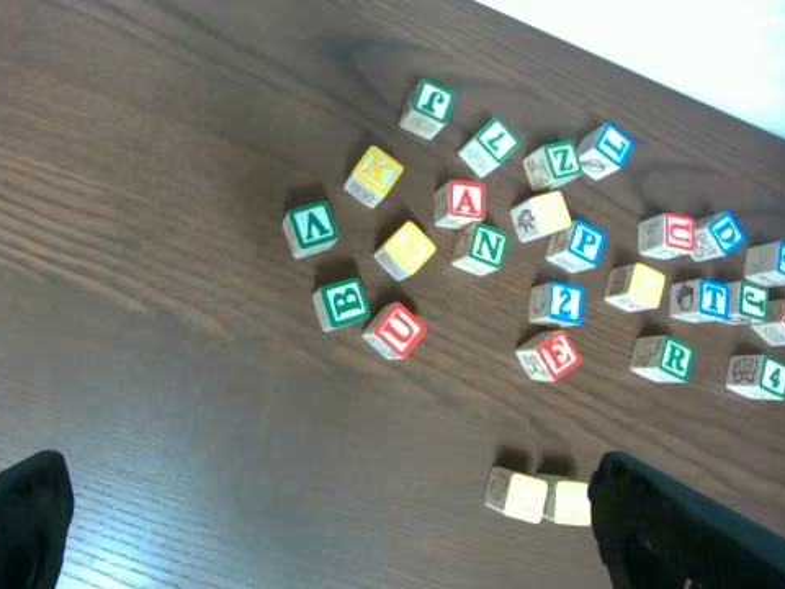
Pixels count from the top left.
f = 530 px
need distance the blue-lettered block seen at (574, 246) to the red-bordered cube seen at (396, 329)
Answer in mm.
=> 165 millimetres
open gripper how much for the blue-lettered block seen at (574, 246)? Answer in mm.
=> 40 millimetres
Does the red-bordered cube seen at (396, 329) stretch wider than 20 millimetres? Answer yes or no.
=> Yes
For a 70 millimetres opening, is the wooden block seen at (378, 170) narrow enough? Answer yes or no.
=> Yes
